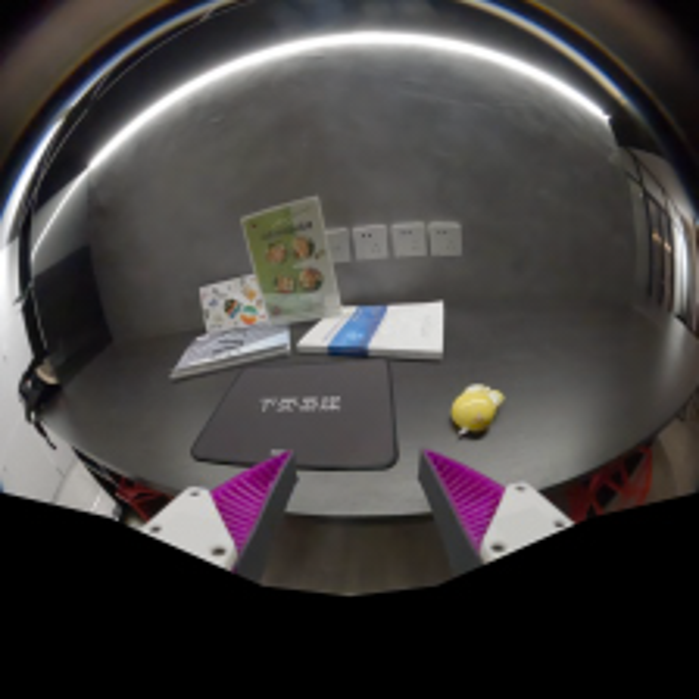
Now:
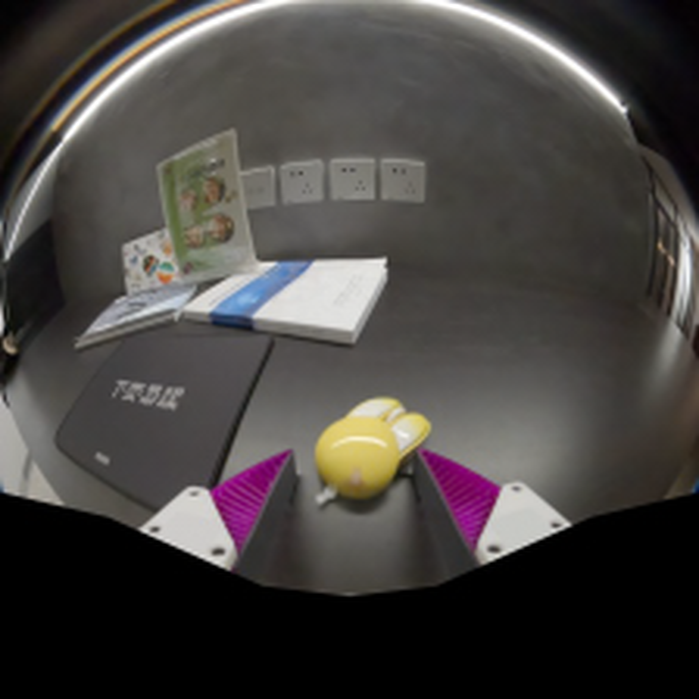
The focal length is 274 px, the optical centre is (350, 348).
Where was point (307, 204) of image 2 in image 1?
[375, 260]
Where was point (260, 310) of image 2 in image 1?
[371, 342]
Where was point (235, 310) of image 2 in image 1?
[350, 343]
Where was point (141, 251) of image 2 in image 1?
[221, 294]
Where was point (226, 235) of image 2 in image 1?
[315, 285]
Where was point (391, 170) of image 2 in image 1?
[436, 231]
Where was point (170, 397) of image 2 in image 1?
[329, 403]
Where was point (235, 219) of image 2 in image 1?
[323, 273]
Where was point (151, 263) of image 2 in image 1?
[233, 306]
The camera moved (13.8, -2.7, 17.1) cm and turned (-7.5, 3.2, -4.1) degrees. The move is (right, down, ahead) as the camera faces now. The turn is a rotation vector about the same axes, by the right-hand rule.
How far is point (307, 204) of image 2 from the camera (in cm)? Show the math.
Same point in image 1: (375, 260)
Lens distortion: too large to triangulate
Depth by eye ≈ 50.2 cm
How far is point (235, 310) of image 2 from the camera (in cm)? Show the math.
Same point in image 1: (350, 343)
Lens distortion: too large to triangulate
Depth by eye ≈ 36.5 cm
